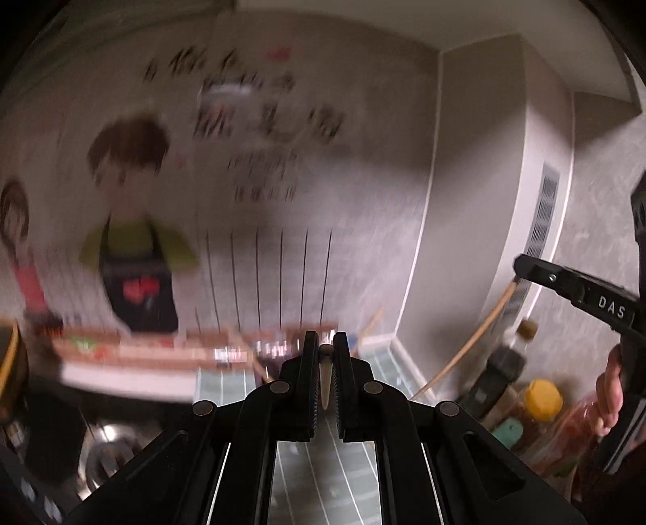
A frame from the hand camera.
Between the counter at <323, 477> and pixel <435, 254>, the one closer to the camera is the counter at <323, 477>.
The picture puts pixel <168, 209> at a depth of 32.3 centimetres.
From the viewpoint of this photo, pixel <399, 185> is 40.5 centimetres away.
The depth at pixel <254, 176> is 34.0 centimetres.
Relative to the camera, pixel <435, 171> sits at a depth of 40.1 centimetres.
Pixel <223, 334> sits 45.1 centimetres from the camera.
